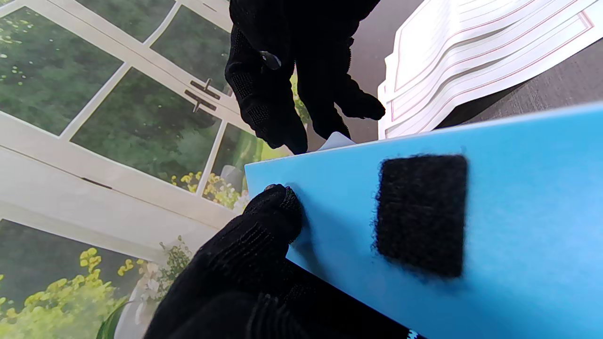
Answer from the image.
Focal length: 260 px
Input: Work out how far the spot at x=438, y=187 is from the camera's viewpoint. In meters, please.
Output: 0.060
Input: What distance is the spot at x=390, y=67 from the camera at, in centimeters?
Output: 39.9
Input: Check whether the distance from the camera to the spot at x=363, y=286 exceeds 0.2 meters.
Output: no
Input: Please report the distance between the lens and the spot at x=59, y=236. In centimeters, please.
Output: 33.3
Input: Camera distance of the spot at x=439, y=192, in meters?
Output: 0.060
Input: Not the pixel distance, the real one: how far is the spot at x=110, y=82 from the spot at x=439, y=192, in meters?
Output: 0.567
